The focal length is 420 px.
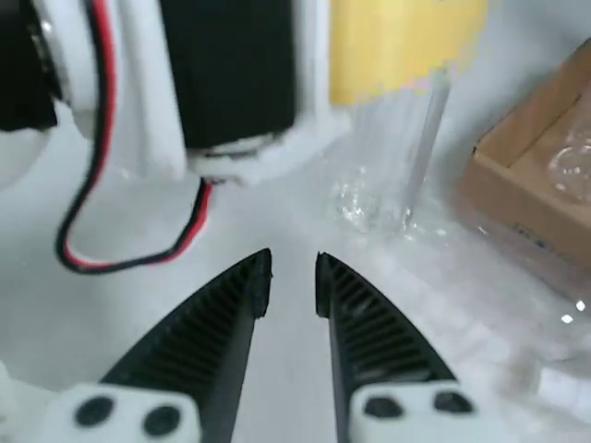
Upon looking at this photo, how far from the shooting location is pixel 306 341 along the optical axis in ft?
0.717

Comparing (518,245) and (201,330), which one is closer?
(201,330)

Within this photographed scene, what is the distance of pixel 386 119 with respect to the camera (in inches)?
11.69

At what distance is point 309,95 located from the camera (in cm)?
7.0

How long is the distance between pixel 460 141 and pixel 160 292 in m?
0.213

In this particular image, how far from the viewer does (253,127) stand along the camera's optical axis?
6.8 cm

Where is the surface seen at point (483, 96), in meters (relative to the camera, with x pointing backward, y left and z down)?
(-0.295, -0.127, -0.089)

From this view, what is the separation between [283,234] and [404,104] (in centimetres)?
13.5

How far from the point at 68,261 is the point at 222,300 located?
203mm

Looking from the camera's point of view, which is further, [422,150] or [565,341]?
[422,150]

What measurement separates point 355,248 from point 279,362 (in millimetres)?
77

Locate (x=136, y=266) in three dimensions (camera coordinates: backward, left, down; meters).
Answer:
(-0.259, 0.104, 0.028)

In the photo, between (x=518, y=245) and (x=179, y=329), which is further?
(x=518, y=245)

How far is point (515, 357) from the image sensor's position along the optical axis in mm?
199

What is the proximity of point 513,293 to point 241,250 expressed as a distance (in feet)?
0.501

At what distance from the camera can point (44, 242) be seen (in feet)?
0.917

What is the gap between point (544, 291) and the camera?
21.3 centimetres

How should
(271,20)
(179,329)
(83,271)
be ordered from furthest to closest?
1. (83,271)
2. (179,329)
3. (271,20)

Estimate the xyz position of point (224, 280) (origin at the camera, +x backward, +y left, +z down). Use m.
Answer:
(-0.120, 0.023, 0.017)

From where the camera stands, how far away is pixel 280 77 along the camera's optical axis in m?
0.066

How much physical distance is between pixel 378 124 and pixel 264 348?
17.3cm

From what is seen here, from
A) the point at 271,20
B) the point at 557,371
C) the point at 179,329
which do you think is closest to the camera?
the point at 271,20

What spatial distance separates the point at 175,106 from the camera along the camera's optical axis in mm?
64
